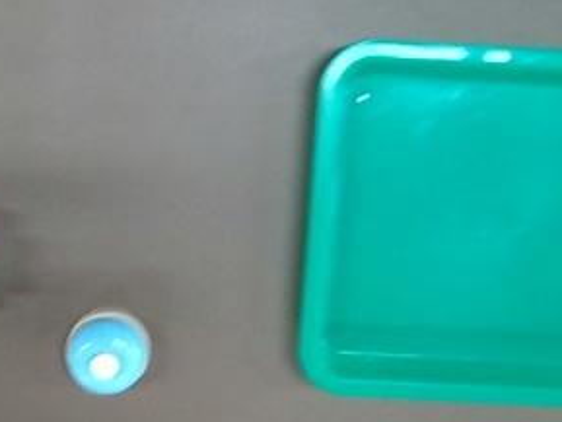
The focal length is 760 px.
Is the separation between the point at <397, 401> and the camera under 0.3 m?

no

the camera and the point at <351, 20> more than 0.3 m apart?

yes

Q: distance between the point at <397, 401> and the point at <298, 37>? In m, please.

0.296 m

From the viewpoint of this shot, is the point at <257, 257> under 1.2 m away?

yes

If I'm looking through this camera, how far away is the point at <218, 187>? In m, please.

0.573 m

Between the point at <351, 20> and the point at <329, 107>, what's the distance? In m, please.

0.072 m

